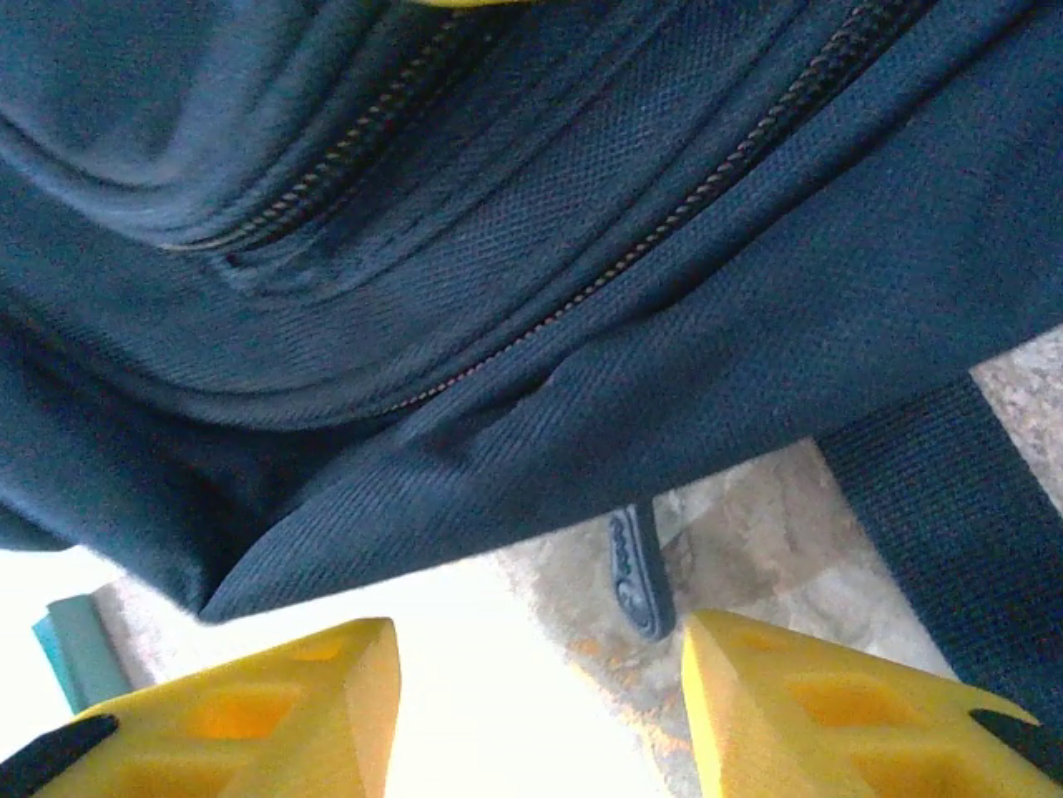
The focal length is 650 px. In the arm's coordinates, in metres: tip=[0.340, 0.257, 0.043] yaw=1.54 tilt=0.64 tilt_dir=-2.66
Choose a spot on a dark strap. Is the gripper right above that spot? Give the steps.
Dark strap: at (950, 502)
Going straight down, the gripper lands at: (589, 607)
Gap right in the image ≈ 0.057 m
Gap up in the image ≈ 0.020 m
Image right, in the arm's axes = (cos(yaw), sin(yaw)) = (cos(1.54), sin(1.54)) = (0.031, 1.000)
Image up, in the arm's axes = (-sin(yaw), cos(yaw)) = (-1.000, 0.031)
Move = gap right * image right + gap up * image up = 0.057 * (0.031, 1.000) + 0.020 * (-1.000, 0.031) = (-0.018, 0.058) m
New position = tip + move = (0.340, 0.257) + (-0.018, 0.058) = (0.322, 0.315) m
Distance to move = sqrt((-0.018)^2 + 0.058^2) = 0.061 m
Lined up (within 0.02 m)? 0.061 >= 0.02, so no
